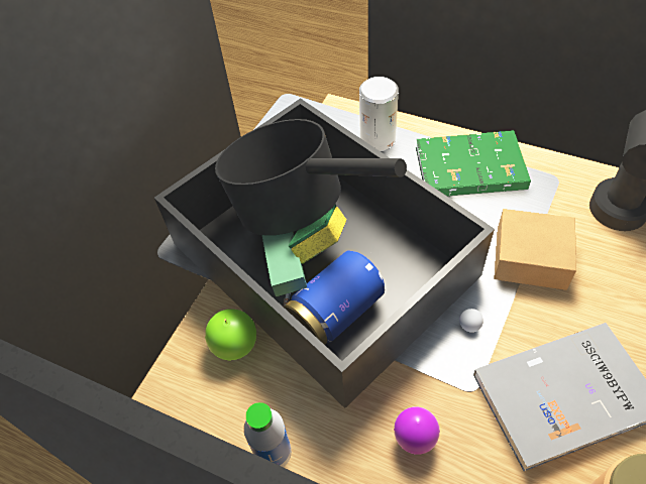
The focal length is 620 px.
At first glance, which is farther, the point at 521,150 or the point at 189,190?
the point at 521,150

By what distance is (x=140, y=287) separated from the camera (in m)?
1.27

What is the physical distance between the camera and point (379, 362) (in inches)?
32.82

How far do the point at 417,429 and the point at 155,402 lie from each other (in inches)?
14.39

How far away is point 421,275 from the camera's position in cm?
95.9

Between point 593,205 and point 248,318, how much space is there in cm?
58.2

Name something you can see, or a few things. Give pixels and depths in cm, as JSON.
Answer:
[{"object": "jar", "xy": [337, 295], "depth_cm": 85.2}, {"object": "ball", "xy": [471, 320], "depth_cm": 87.7}, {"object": "book", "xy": [564, 395], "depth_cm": 81.6}, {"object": "bottle", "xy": [266, 434], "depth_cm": 71.7}]

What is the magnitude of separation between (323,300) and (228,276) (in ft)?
0.47

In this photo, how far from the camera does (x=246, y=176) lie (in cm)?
99.4

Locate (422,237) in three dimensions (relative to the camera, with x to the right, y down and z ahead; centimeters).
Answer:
(16.1, -0.7, 100.1)

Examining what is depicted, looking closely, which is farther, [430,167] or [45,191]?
[430,167]

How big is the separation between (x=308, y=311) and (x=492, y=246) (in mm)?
336

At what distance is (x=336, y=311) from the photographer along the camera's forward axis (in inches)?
33.36

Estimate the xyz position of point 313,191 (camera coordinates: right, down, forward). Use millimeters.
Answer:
(-14, -72, 877)

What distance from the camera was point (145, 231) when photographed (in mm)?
1224

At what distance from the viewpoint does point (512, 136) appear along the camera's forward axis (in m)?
1.09

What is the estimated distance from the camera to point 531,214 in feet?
3.13

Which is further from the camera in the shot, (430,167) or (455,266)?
(430,167)
